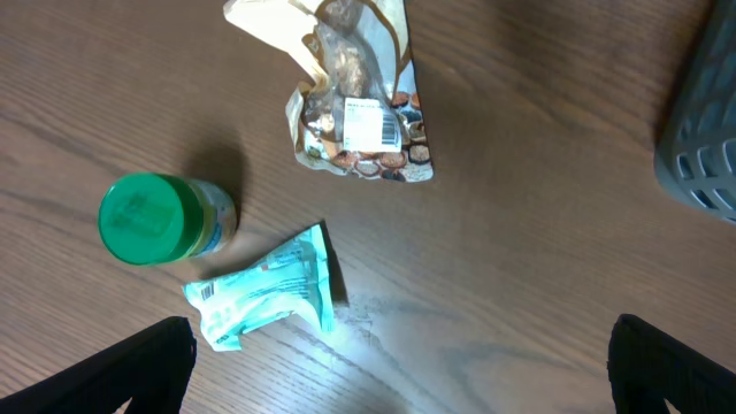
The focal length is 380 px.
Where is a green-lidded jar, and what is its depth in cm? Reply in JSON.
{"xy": [167, 220], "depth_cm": 25.5}
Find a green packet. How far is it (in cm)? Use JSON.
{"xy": [280, 288], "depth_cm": 28.6}
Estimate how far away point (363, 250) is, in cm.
32.4
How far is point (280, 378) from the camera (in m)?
0.329
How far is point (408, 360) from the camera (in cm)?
31.8
